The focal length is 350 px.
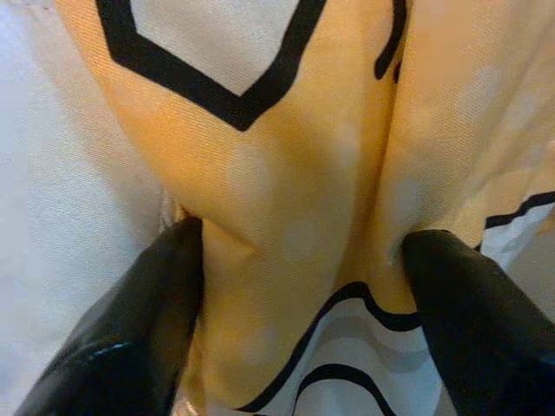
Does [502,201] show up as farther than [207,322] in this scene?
Yes

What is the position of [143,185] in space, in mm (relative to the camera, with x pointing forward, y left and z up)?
(87, 34, 6)

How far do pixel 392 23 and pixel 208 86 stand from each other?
0.136ft

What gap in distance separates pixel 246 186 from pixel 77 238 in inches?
1.99

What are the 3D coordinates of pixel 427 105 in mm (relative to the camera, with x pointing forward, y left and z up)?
(78, -33, 23)

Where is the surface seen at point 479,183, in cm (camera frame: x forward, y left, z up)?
(10.9, -6.2, 0.8)

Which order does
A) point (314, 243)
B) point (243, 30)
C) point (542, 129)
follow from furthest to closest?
point (542, 129) > point (314, 243) > point (243, 30)

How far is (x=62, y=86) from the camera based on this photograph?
7.7 cm

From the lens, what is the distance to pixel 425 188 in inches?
3.36

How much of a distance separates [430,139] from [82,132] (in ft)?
0.262

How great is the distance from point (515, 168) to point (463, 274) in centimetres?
7.0

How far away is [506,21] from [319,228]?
2.35 inches

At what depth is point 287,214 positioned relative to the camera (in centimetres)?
8.0

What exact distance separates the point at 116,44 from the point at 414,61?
6.1 centimetres

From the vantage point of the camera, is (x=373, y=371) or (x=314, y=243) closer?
(x=314, y=243)

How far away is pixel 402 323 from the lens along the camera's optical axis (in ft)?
0.348

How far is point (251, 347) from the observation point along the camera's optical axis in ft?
0.298

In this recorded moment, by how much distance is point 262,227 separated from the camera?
7.8 centimetres

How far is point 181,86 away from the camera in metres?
0.068

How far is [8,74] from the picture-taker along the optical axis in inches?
2.96

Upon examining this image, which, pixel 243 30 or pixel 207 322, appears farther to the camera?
pixel 207 322

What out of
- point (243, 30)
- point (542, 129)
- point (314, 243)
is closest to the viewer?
point (243, 30)

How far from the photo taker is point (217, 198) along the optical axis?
75 millimetres
